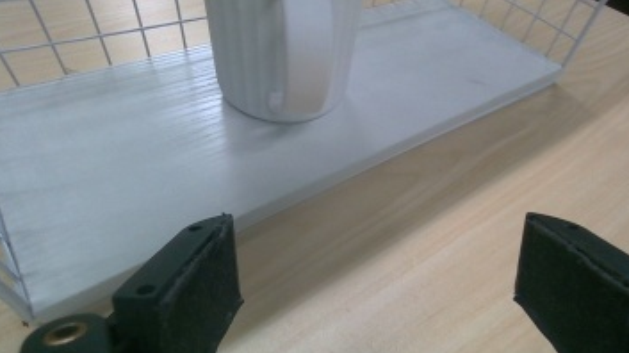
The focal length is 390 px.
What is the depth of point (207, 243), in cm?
8.5
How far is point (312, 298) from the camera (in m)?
0.182
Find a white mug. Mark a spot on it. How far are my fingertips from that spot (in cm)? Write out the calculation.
Where the fingertips would meet: at (373, 238), depth ~ 11.4 cm
White mug: at (284, 38), depth ~ 14.9 cm
Forward = object depth - fingertip depth = 14.9 - 11.4 = 3.5 cm
Right of the fingertips ~ -3.1 cm
Down from the fingertips ~ -7.5 cm
Total distance = sqrt(forward**2 + right**2 + down**2) = sqrt(3.5**2 + (-3.1)**2 + (-7.5)**2) = 8.8 cm
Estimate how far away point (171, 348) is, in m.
0.066
